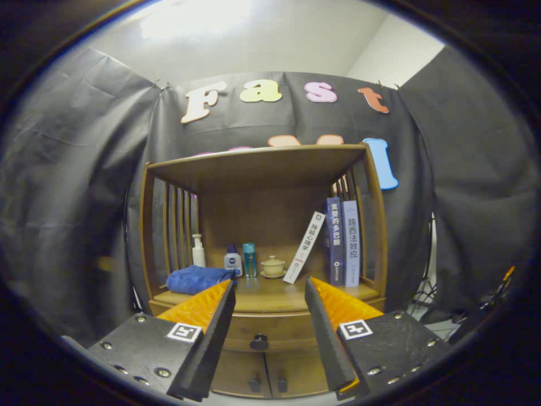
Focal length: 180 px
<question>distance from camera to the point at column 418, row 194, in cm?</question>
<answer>Roughly 76.3 cm</answer>
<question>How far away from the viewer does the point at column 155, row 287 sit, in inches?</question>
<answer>Roughly 14.0 in</answer>
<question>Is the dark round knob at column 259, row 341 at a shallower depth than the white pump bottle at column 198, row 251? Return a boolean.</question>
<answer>True</answer>
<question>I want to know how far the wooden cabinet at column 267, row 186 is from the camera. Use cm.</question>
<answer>Roughly 66.8 cm</answer>
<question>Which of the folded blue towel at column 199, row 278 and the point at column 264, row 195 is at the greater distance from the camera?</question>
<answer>The point at column 264, row 195</answer>
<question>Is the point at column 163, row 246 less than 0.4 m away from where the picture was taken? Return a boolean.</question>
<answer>False</answer>
